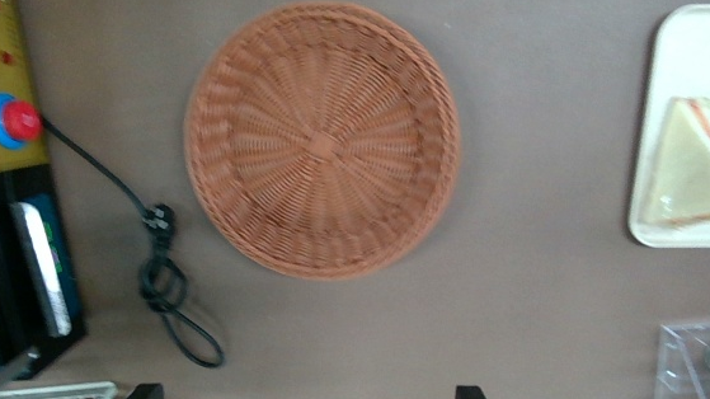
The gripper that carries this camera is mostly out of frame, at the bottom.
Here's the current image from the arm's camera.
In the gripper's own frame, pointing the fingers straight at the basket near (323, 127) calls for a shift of 2cm to the left and 11cm up.
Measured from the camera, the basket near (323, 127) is 56cm away.
